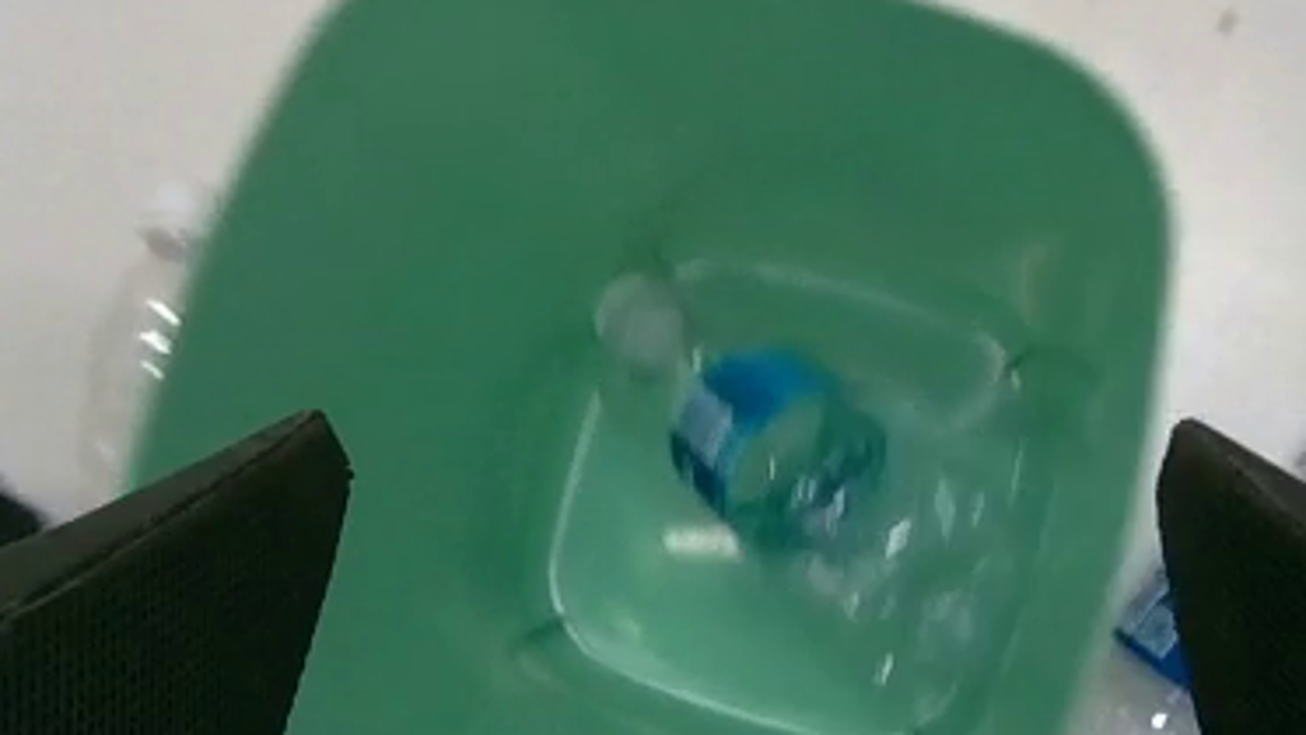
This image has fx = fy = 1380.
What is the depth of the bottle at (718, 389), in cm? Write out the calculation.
True span ≈ 12.6 cm
Edges: (612, 283), (845, 516)
Span in pixels = √((845 - 612)² + (516 - 283)²) = 330 px
Depth = focal length · true span / span in pixels = 1380 · 12.6 / 330 = 52.7 cm
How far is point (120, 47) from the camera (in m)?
0.603
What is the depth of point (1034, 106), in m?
0.314
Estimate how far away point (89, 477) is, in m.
0.566
